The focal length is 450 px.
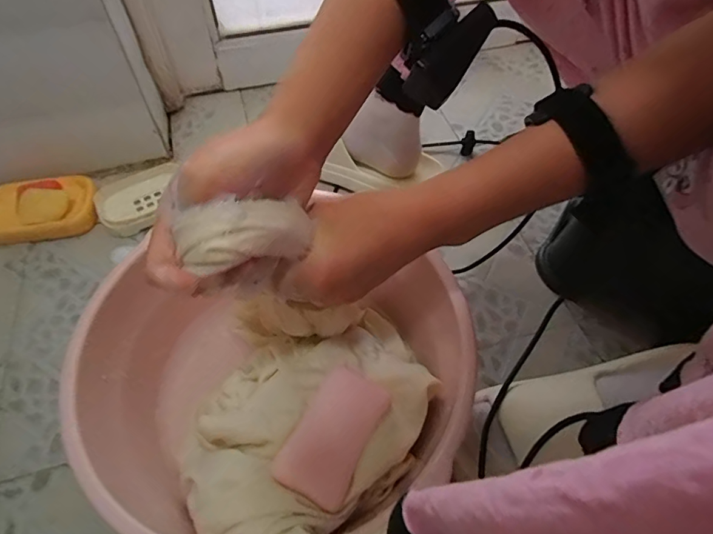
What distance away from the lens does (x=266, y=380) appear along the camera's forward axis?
36.2cm

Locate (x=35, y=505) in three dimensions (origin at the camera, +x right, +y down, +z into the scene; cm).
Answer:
(-28.5, 21.2, 39.6)

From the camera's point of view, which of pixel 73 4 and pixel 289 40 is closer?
pixel 73 4

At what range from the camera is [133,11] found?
0.573m

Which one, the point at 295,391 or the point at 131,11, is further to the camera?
the point at 131,11

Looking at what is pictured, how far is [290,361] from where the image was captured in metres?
0.373

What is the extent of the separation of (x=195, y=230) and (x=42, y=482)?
0.346m

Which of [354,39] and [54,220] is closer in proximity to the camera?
[354,39]

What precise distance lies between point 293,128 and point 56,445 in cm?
38.9

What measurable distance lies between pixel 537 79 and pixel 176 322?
68.6 cm

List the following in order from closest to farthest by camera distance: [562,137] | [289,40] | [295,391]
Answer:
[562,137] → [295,391] → [289,40]

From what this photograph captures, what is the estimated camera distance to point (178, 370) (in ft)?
1.449

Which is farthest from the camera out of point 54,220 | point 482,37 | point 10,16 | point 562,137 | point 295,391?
point 54,220

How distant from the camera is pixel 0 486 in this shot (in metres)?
0.403

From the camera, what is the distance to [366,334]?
408 mm

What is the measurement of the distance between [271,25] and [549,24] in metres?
0.433

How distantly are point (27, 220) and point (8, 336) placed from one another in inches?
5.64

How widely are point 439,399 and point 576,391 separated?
11.6 cm

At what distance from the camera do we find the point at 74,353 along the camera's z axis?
0.339 metres

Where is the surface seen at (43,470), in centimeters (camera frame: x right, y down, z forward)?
(-28.8, 18.7, 41.0)

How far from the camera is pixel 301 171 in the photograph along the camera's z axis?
0.864 ft

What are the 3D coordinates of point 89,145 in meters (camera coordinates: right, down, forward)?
(-0.354, -0.161, 0.592)

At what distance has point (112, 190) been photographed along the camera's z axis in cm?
58.6
